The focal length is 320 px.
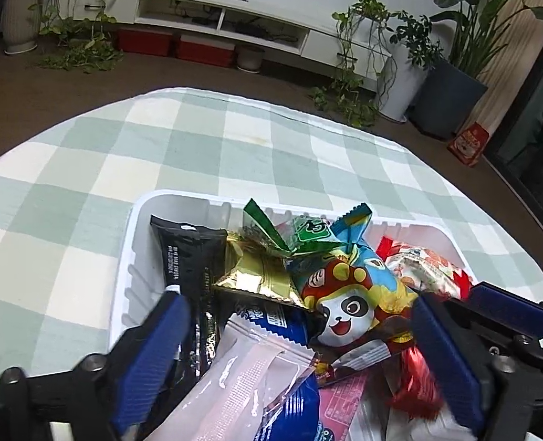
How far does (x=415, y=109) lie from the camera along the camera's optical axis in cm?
214.9

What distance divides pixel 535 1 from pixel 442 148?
151.4 centimetres

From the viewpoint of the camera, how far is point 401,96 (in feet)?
6.57

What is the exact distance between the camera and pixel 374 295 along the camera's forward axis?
16.0 centimetres

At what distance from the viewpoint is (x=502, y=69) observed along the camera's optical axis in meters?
1.80

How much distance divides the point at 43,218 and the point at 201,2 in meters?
1.75

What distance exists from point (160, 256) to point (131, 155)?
0.393ft

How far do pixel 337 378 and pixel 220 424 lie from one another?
7.9 cm

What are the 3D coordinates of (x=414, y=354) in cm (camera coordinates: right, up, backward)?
(7.7, -7.4, -15.5)

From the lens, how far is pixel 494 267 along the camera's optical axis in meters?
0.34

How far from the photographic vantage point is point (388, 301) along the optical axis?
0.15 metres

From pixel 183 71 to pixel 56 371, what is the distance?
182.6cm

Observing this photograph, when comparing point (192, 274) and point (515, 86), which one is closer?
point (192, 274)

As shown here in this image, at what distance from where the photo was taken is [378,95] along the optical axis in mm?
2017

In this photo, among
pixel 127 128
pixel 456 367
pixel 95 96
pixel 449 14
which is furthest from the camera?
pixel 449 14

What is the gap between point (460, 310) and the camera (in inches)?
4.92

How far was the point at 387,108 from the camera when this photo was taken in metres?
2.07

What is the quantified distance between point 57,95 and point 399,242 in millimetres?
1624

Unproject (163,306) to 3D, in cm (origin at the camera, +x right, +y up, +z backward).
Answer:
(-3.4, -2.7, -9.4)

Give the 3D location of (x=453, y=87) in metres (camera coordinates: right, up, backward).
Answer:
(1.239, 0.917, -1.841)

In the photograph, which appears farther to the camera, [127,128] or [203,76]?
[203,76]

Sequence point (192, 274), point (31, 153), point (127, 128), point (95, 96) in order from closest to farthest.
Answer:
1. point (192, 274)
2. point (31, 153)
3. point (127, 128)
4. point (95, 96)

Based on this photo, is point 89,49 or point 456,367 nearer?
point 456,367
